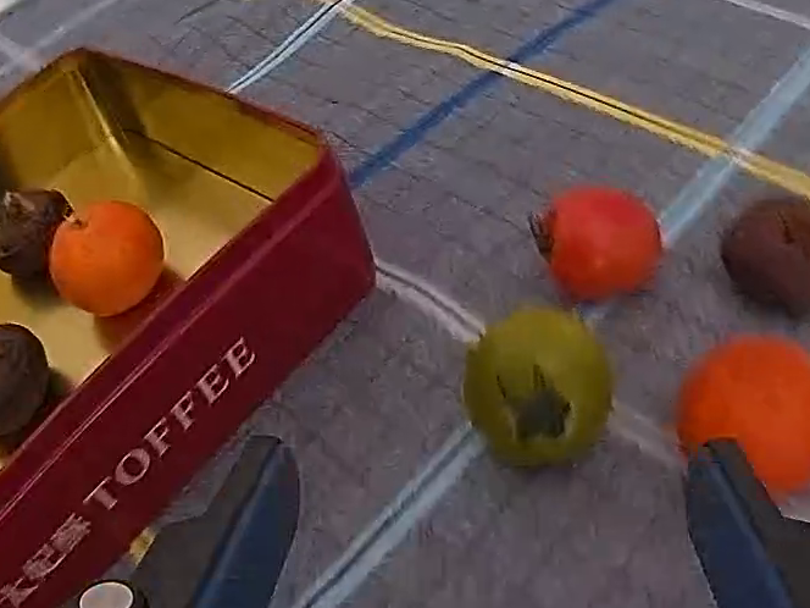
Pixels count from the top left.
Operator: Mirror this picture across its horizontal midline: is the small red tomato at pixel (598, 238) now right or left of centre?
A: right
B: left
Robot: A
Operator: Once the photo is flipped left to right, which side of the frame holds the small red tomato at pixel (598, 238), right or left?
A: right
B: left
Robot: B
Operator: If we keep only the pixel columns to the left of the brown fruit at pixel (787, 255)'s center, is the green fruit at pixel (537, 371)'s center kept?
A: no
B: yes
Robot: B
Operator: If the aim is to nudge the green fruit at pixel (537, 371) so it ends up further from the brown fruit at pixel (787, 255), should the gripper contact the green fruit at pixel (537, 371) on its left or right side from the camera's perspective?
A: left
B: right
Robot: B
